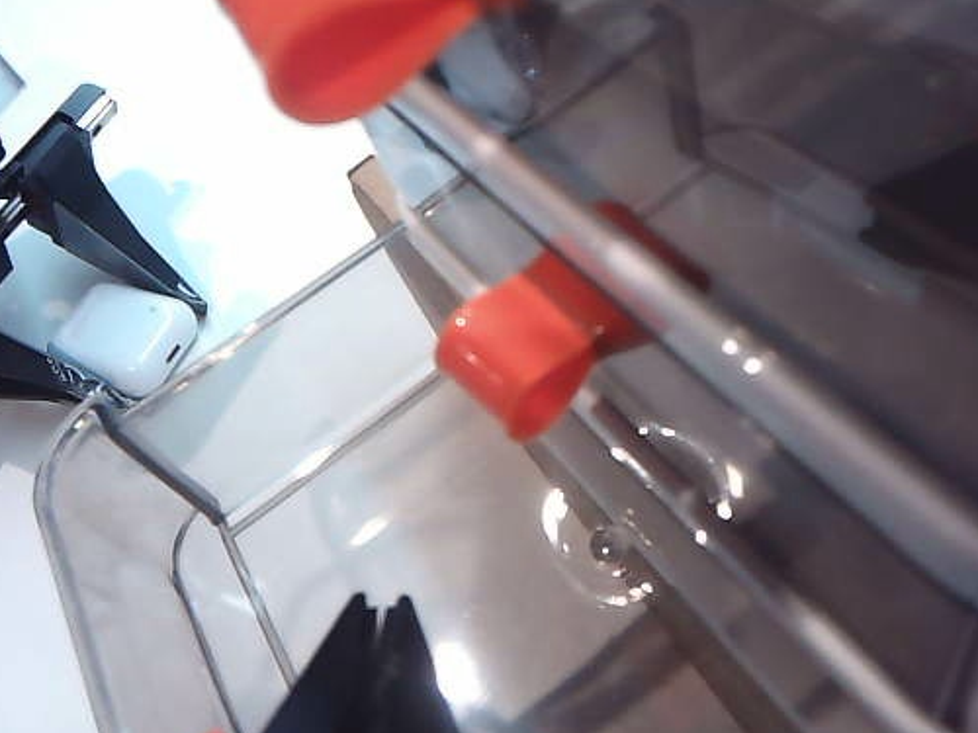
[request] Compute the lateral displacement of the case at pixel [124, 341] from the center of the fingertips. I need it in cm. Roughly is fine.
[reply] 13 left
[request] Looking at the image, is the red handles at pixel [513, 341] situated on the gripper's left or right?
[reply] right
[request] depth of the case at pixel [124, 341]
I need it in cm. Roughly is fine.
[reply] 34
[request] How far does the TCP still need to travel forward to reach the level of the red handles at pixel [513, 341] in cm? Roughly is fine.
[reply] 2
